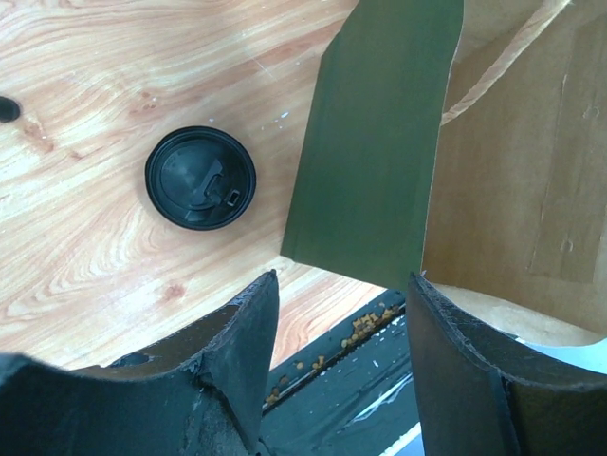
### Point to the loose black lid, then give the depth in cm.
[200, 178], 38 cm

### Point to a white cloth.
I don't see any white cloth in this image.

